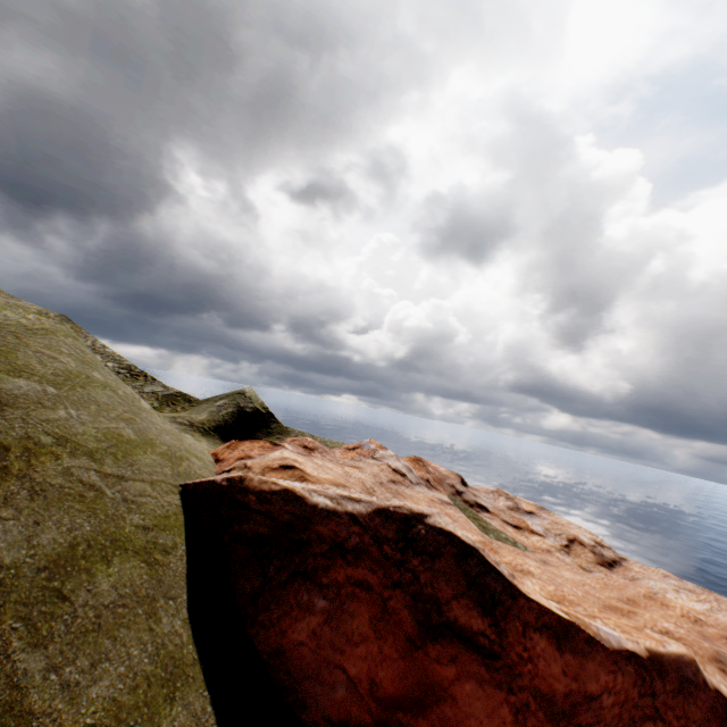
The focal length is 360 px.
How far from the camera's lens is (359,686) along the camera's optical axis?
36.1 ft

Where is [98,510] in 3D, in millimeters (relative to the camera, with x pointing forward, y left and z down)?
(10766, 7856, 4357)

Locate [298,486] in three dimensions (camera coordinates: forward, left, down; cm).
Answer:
(1427, 256, 484)

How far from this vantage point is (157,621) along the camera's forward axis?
9.84 meters

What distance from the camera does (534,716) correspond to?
421 inches

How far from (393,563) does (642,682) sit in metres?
8.73

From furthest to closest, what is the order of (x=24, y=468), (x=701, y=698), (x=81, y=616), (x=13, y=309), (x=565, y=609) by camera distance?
(x=13, y=309), (x=701, y=698), (x=565, y=609), (x=24, y=468), (x=81, y=616)

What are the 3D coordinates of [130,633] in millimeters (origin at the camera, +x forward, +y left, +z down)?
(9188, 5900, 6819)

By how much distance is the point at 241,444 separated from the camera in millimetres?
19656

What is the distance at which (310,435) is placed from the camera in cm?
3366

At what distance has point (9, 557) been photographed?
8531mm

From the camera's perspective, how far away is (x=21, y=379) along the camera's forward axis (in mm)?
12328

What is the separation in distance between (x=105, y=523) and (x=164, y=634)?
3.53 m

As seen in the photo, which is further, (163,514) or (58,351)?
(58,351)

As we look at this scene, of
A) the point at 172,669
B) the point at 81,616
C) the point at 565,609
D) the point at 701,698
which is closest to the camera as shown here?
the point at 81,616

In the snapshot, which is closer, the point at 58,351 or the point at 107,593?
the point at 107,593

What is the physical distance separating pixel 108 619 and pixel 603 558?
118ft

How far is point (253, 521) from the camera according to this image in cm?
1316

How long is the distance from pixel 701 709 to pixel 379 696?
12486 millimetres

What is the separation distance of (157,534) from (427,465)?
75.6ft

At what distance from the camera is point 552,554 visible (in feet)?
89.9

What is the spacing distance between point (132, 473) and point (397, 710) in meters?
11.4

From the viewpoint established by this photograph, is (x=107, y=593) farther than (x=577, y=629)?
No
